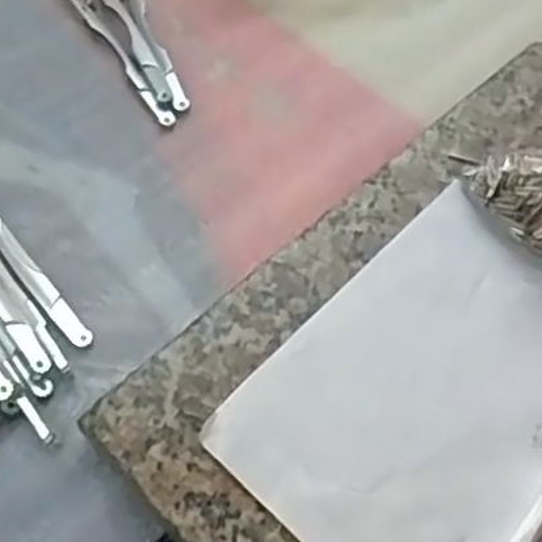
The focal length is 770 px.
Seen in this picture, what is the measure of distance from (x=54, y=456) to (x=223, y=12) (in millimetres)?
207

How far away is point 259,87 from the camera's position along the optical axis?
0.320 meters

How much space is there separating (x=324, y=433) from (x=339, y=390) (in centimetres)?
1.4

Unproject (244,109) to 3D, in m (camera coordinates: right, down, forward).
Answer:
(-0.011, -0.066, 0.315)

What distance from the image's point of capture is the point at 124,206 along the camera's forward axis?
0.950 feet

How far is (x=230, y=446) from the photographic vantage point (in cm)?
21.5

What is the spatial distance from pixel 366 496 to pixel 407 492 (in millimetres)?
12

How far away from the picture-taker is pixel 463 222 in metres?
0.259

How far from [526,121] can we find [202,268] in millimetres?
129

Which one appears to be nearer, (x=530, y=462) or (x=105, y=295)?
(x=530, y=462)

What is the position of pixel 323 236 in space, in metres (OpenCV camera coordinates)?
(0.017, -0.011, 0.255)

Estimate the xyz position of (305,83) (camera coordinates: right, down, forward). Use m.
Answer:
(0.014, -0.078, 0.321)

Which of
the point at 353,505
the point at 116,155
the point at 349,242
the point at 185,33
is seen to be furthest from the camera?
the point at 185,33

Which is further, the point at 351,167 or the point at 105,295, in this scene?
the point at 351,167

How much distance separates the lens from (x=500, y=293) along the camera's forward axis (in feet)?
0.813

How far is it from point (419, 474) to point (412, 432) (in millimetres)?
12

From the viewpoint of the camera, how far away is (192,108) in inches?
12.33

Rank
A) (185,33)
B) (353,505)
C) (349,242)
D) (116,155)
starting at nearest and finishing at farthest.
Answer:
(353,505) < (349,242) < (116,155) < (185,33)

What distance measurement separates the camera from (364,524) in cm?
20.8

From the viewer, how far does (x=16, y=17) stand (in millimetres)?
330

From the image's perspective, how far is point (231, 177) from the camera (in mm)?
300

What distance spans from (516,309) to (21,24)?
0.767ft

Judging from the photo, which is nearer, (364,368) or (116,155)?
(364,368)
